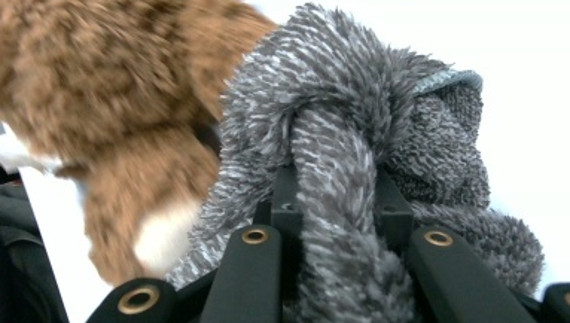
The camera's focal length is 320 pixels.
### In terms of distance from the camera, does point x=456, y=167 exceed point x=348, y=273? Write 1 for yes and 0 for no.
1

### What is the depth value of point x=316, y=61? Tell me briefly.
Point x=316, y=61 is at a depth of 8.4 centimeters.

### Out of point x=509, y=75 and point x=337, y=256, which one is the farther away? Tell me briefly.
For point x=509, y=75 versus point x=337, y=256, the deeper object is point x=509, y=75.

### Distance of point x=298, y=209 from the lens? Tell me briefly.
Point x=298, y=209 sits 7.8 centimeters from the camera.

